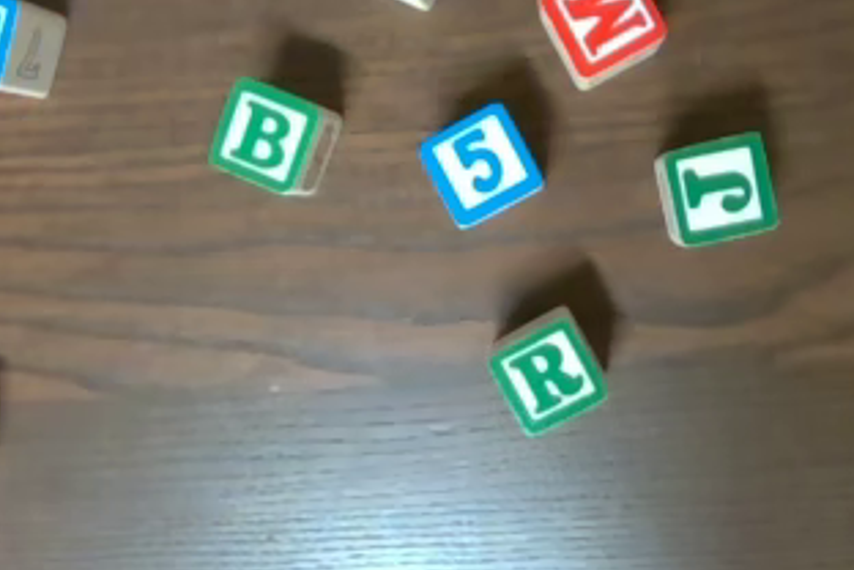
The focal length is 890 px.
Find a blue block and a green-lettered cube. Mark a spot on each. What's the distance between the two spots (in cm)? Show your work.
Blue block: at (477, 160), depth ≈ 27.8 cm
Green-lettered cube: at (277, 132), depth ≈ 28.3 cm
Gap across the image ≈ 6.4 cm
Depth gap = 28.3 - 27.8 = 0.5 cm
Total distance = √(gap across the image² + depth gap²) = √(6.4² + 0.5²) = 6.4 cm
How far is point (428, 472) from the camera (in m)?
0.324
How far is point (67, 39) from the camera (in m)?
0.317
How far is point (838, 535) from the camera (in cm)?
31.3
